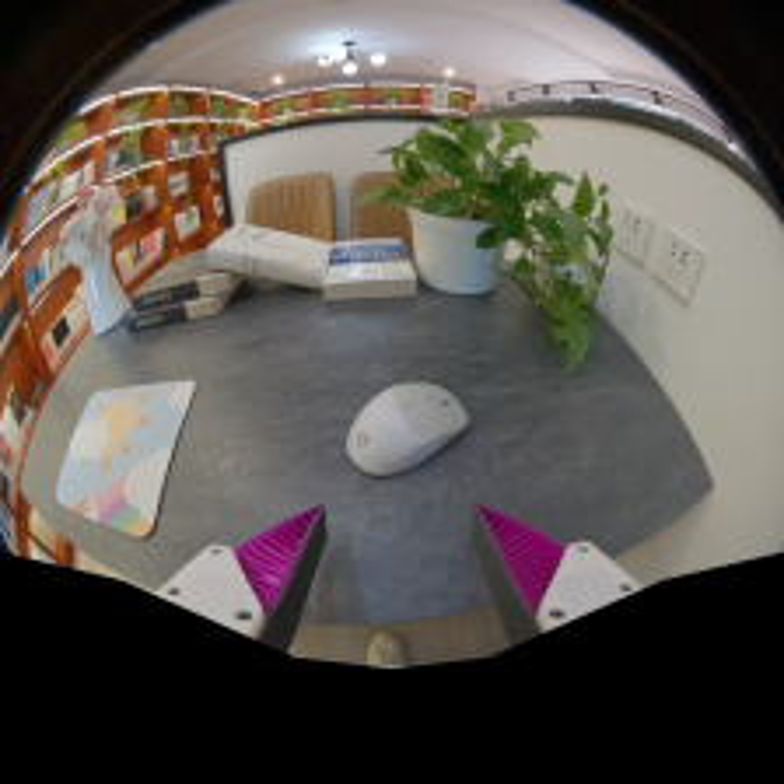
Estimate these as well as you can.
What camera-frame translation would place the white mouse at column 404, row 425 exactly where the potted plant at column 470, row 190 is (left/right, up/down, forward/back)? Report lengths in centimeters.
Right: 8.6 cm, up: 27.0 cm, forward: 7.1 cm.
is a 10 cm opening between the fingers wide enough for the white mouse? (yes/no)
Yes.
